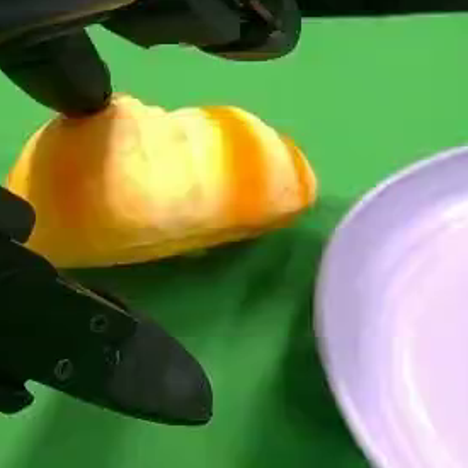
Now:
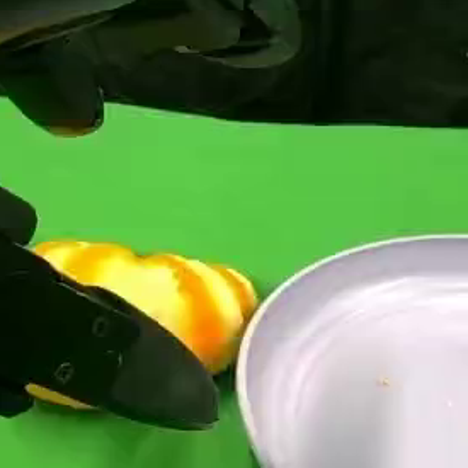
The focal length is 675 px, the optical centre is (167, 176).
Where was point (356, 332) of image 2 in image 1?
[452, 252]
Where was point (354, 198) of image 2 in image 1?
[431, 94]
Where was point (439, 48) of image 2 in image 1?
out of view
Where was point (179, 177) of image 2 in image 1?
[225, 82]
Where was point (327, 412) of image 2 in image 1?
[426, 350]
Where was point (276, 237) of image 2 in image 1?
[343, 143]
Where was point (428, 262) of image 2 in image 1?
out of view
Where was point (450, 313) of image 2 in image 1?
out of view
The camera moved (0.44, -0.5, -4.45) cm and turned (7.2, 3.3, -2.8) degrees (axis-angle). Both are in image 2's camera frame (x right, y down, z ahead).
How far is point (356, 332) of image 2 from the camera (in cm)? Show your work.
Same point in image 1: (452, 252)
Lens distortion: small
With the camera's turn undone = (452, 252) rotated by (-7.2, -3.3, 2.8) degrees = (407, 350)
Shift in x = 407 - 356 = 51 px
Pixels from centre = 407 - 167 = 240 px
Depth = (focal length * move right - pixels from centre * move ahead) / shift = (675 * 0.44 - 240 * (-4.45)) / 51 = (297 - (-1068)) / 51 = 1365 / 51 = 26.8 cm
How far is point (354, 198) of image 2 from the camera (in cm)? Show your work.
Same point in image 1: (431, 94)
Lens distortion: small
With the camera's turn undone = (431, 94) rotated by (-7.2, -3.3, 2.8) degrees = (387, 192)
Shift in x = 387 - 354 = 33 px
Pixels from centre = 387 - 167 = 220 px
Depth = (focal length * move right - pixels from centre * move ahead) / shift = (675 * 0.44 - 220 * (-4.45)) / 33 = (297 - (-979)) / 33 = 1276 / 33 = 38.7 cm
